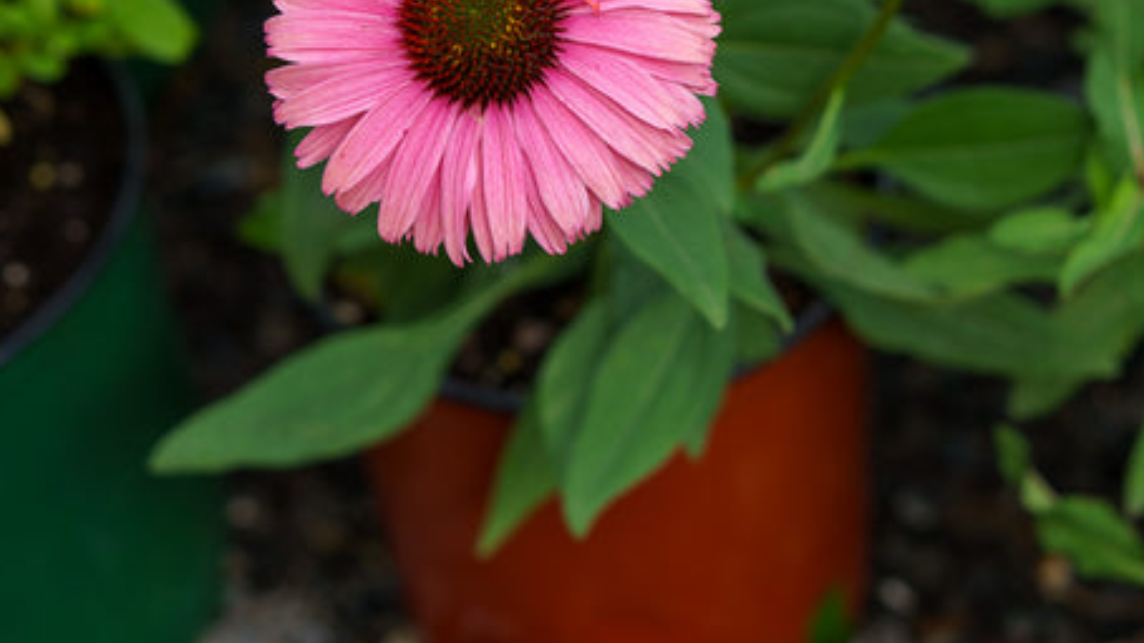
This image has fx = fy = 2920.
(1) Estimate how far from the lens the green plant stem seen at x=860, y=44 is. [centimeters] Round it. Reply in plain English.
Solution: Somewhere near 67 cm.
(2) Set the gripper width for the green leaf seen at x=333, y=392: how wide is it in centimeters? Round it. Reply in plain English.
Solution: Roughly 3 cm.
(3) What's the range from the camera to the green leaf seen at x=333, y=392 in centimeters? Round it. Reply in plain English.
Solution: Looks like 76 cm.
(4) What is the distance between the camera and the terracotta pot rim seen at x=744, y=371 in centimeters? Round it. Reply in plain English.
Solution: Roughly 79 cm.
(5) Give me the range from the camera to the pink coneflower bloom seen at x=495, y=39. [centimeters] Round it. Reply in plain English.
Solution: The pink coneflower bloom seen at x=495, y=39 sits about 57 cm away.
